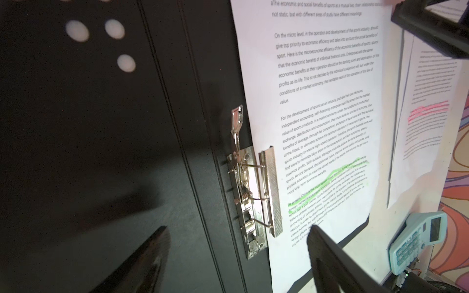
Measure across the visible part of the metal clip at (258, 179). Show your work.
True span ≈ 3.5 cm
Edge pixels: (231, 183), (276, 178)
Span in pixels = √((276 − 231)² + (183 − 178)²) = 45 px
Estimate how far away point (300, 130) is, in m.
0.154
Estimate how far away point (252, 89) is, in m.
0.121
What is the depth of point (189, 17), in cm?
9.4
